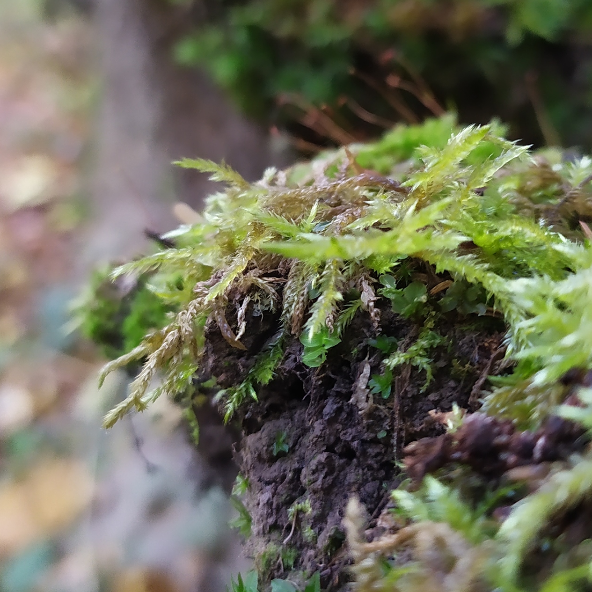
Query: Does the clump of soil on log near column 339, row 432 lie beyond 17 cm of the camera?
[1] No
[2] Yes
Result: 1
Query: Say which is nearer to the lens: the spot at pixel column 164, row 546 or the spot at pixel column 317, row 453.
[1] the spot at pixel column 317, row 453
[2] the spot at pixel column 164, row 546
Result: 1
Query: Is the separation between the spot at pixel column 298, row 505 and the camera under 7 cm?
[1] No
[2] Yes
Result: 1
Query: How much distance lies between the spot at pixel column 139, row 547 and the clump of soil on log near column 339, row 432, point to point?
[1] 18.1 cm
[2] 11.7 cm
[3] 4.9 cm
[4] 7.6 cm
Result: 1
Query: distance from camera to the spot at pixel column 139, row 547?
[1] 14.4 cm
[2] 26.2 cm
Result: 2
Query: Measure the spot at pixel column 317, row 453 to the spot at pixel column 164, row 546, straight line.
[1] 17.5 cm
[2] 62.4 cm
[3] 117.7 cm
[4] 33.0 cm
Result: 1
